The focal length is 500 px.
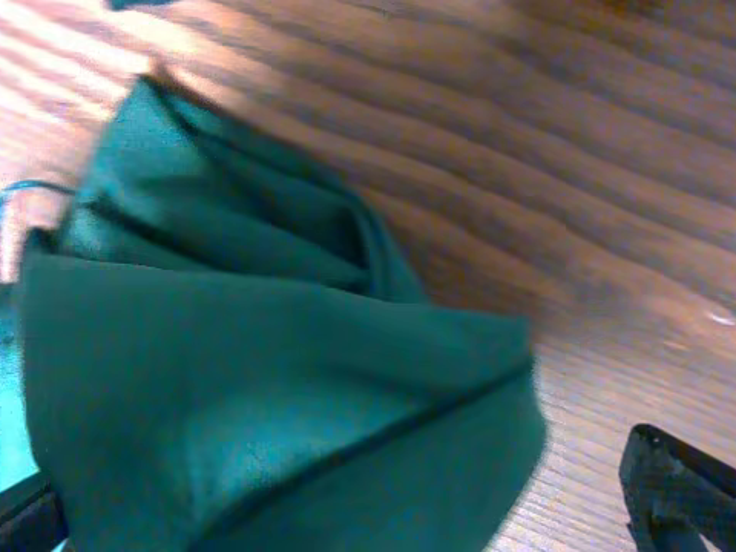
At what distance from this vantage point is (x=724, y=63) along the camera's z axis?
0.11 metres

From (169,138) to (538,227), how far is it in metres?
0.10

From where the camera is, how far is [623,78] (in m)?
0.12

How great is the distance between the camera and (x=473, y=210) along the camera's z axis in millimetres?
130

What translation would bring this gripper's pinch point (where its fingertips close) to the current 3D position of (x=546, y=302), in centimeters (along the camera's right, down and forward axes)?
(4.7, -2.7, 3.6)

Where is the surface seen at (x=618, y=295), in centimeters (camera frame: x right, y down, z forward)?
(6.5, 0.5, 12.8)

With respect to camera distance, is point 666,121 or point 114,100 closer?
point 666,121

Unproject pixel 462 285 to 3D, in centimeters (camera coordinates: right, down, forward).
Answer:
(2.5, 0.3, 13.4)

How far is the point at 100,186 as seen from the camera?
126 mm

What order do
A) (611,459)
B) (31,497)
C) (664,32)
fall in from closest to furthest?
(31,497) → (664,32) → (611,459)

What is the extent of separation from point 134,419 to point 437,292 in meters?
0.08

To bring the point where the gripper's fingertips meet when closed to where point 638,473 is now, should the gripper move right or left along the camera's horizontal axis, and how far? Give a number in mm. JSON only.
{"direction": "right", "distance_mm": 49}

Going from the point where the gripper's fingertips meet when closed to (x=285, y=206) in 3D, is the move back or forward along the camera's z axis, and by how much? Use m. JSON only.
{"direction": "forward", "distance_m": 0.034}

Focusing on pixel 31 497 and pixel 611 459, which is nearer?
pixel 31 497

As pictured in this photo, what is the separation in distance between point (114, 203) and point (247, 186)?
0.109ft

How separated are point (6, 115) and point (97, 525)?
0.413ft

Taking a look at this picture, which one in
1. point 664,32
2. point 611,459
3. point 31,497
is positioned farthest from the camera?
point 611,459

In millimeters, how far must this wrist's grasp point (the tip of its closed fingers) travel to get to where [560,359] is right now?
66

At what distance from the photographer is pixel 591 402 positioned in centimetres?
13.4

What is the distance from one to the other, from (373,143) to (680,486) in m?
0.10

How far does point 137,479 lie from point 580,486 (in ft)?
0.38

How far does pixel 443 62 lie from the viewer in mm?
124

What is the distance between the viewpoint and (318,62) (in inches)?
5.06

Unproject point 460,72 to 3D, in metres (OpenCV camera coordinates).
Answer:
(0.023, -0.051, 0.123)

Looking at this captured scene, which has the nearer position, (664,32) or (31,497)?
(31,497)

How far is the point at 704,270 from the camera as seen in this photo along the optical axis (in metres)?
0.12

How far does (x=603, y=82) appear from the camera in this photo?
119 millimetres
